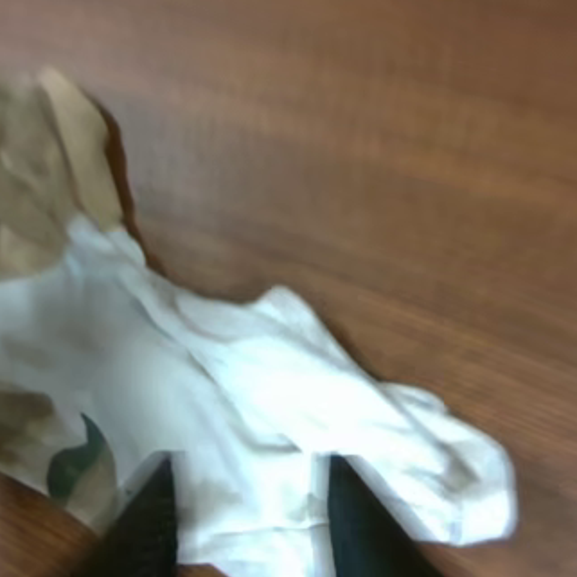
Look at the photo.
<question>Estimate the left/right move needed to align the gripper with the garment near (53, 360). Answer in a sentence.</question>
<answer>Laterally, the garment near (53, 360) lies away from the gripper tips by 3.6 in to the left.</answer>
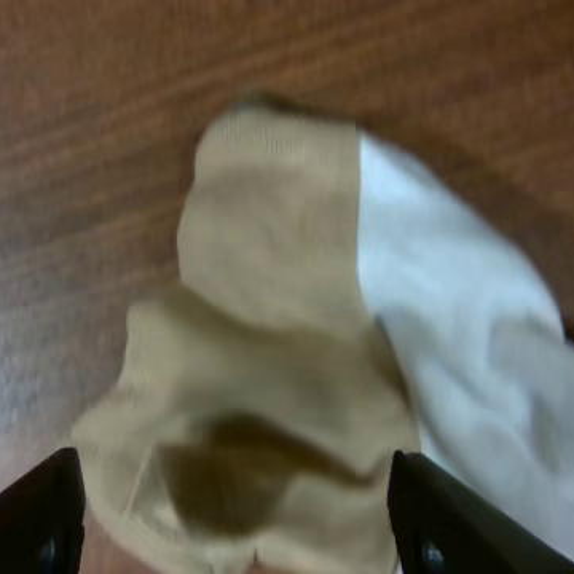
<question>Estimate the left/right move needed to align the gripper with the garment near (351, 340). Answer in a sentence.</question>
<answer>Laterally, the garment near (351, 340) lies away from the gripper tips by 1.0 in to the right.</answer>
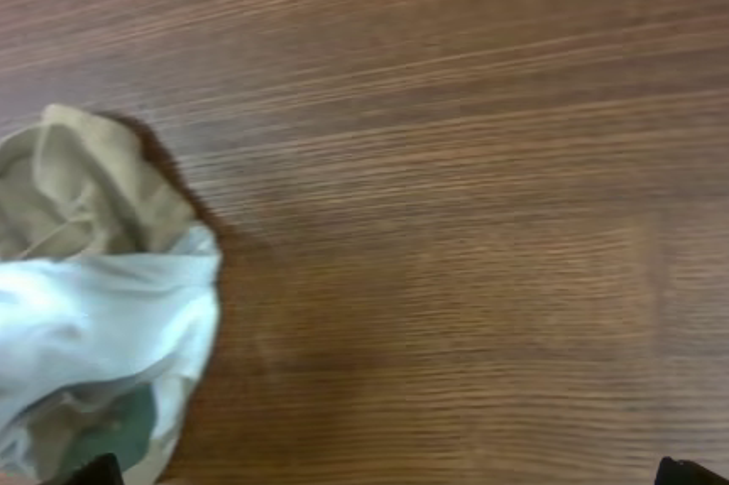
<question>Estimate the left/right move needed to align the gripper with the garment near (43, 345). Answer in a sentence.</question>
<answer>Laterally, the garment near (43, 345) lies away from the gripper tips by 5.5 in to the left.</answer>
